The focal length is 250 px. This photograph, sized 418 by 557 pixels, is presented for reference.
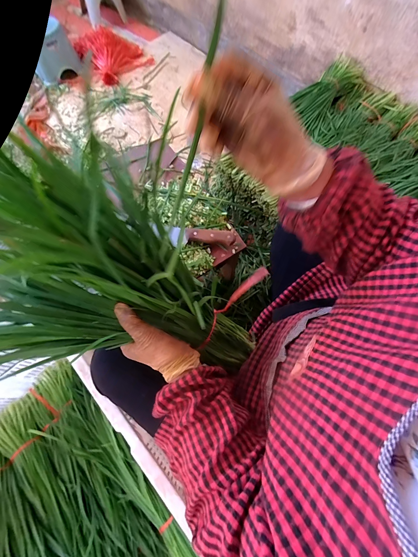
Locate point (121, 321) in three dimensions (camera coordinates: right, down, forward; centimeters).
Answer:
(-11.6, 5.7, 33.3)

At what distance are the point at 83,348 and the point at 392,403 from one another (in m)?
0.32

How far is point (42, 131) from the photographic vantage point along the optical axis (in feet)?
3.54

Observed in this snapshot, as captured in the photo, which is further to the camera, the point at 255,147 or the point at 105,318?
the point at 105,318

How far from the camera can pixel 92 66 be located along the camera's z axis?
117.2cm

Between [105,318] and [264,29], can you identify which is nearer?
[105,318]

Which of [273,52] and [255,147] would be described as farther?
[273,52]

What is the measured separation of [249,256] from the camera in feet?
2.88

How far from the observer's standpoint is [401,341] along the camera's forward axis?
0.22 m

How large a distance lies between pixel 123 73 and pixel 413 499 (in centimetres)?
159.3

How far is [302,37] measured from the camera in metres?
0.97

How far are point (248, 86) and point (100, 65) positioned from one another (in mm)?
1372

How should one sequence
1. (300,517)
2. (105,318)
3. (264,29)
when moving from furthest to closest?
1. (264,29)
2. (105,318)
3. (300,517)

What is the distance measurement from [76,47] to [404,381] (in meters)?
1.71

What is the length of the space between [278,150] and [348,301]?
0.653 ft

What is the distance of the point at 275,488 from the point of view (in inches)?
8.23

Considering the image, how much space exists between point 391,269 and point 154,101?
1.29 m

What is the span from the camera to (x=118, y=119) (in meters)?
1.12

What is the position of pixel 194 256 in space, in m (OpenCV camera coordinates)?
(-0.034, -0.052, 0.597)

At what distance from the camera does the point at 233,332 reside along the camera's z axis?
0.46 m

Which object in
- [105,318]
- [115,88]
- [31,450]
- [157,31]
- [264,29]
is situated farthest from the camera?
[157,31]

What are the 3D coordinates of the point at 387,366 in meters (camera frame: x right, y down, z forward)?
(0.145, 0.071, 0.204)

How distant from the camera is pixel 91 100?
1.16 m
